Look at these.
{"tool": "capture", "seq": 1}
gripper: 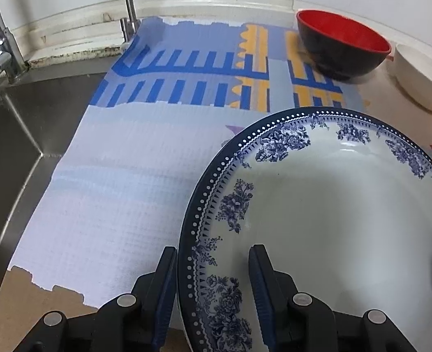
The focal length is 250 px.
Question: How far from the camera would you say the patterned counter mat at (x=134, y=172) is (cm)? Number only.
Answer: 18

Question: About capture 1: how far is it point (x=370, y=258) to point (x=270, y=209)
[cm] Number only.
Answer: 7

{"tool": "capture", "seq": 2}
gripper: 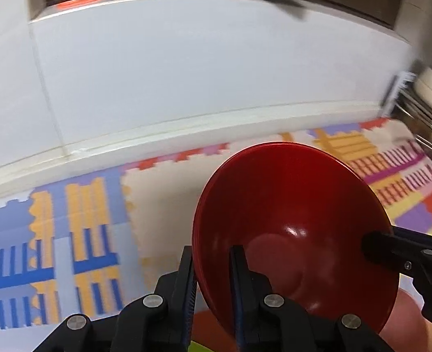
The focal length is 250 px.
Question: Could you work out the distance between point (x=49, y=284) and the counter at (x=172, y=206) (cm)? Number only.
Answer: 19

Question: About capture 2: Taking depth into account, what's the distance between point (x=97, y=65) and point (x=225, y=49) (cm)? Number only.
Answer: 17

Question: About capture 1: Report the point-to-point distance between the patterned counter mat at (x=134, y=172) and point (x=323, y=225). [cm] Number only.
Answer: 14

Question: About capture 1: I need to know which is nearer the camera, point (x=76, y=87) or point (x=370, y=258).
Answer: point (x=370, y=258)

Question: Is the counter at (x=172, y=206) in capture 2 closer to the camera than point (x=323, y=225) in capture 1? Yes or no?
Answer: No.

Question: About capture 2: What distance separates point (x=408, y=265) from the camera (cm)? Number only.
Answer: 9

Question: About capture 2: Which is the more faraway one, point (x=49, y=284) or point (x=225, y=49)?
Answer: point (x=225, y=49)

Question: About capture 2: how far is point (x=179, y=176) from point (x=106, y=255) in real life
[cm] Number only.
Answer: 15

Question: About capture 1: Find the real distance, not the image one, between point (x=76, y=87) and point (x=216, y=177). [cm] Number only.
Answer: 32

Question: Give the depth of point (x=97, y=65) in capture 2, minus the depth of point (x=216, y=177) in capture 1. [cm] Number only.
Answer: 12

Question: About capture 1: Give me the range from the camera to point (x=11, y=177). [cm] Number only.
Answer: 38

